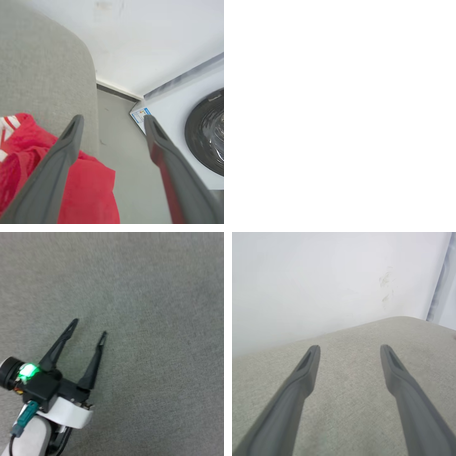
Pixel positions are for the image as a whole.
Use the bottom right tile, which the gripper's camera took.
Point (449,354) and the white wall at (281,279): which of them is farther from the lens? Answer: The white wall at (281,279).
Now find how far point (337,275) is from point (421,256). Answer: 0.552 metres.
Point (238,406) and point (421,256): how much farther off is the second one? Answer: 0.586 metres.
How much farther away does point (440,268) sit than point (337,275)? Answer: 0.398 metres.
How far off is point (431,256) from whoever took this picture? Answer: 0.839 metres.
